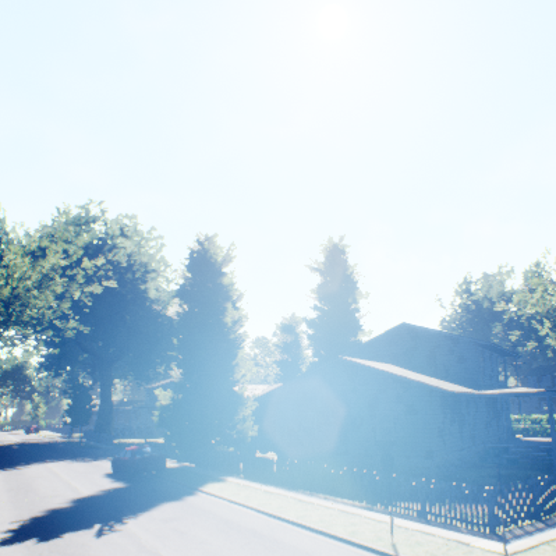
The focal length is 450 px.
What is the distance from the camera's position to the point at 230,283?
31.8m

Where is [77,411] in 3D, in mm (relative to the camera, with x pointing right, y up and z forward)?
(-23276, -16124, 52375)

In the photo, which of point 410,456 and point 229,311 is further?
point 229,311

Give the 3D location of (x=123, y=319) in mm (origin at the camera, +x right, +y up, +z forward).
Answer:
(-17974, -5476, 53670)

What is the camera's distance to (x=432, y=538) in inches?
435

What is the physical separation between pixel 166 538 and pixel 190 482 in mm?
9921

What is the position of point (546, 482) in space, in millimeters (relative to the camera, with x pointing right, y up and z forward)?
(8924, -6849, 13403)

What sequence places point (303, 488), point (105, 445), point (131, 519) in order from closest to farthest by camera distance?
point (131, 519)
point (303, 488)
point (105, 445)

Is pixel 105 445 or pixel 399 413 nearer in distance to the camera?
pixel 399 413

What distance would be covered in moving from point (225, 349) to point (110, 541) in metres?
17.2

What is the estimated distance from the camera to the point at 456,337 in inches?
1239

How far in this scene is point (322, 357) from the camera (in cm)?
5463

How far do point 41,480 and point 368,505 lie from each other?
64.8 ft

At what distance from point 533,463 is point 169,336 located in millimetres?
45888

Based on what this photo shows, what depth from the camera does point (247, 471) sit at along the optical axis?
77.4ft

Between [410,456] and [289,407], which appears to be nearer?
[410,456]

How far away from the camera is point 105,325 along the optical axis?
54.3 metres

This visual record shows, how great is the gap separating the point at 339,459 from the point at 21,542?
16275 millimetres

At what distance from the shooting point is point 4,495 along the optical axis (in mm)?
20695

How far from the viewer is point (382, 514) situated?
1388 cm

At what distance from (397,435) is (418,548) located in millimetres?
12621

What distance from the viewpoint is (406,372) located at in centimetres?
2591

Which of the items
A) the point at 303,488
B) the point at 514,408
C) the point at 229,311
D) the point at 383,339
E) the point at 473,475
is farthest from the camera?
the point at 514,408
